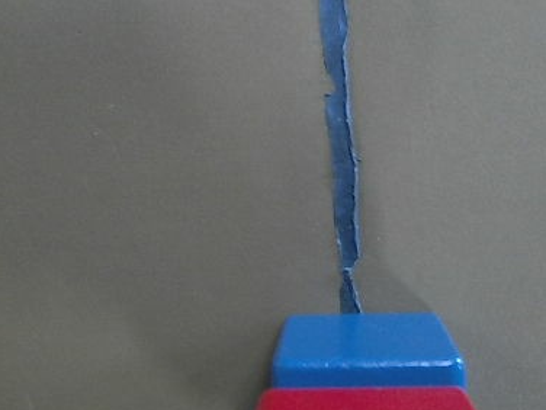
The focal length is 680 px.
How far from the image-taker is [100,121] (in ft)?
0.739

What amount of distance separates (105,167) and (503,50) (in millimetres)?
135

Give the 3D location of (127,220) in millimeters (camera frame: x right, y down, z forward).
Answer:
(-48, 5, 227)

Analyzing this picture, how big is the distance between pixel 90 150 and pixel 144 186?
2.1 cm

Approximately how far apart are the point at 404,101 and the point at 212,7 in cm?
6.9

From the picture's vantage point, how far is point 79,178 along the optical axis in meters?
0.228

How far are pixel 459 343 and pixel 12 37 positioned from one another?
7.01 inches

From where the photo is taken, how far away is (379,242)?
0.221m

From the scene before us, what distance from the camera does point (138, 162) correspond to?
22.5 cm

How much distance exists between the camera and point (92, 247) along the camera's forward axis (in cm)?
22.9

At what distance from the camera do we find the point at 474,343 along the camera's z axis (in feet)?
0.725

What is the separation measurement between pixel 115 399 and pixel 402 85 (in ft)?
0.462

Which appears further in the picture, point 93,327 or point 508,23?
point 93,327

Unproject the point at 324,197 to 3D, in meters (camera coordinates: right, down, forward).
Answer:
(0.017, -0.003, 0.221)

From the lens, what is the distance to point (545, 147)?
213mm

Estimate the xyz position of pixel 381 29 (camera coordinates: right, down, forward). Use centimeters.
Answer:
(3.5, -5.7, 21.4)

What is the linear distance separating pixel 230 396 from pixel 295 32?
12.2 centimetres

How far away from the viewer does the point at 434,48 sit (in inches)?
8.40

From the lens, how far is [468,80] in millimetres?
213
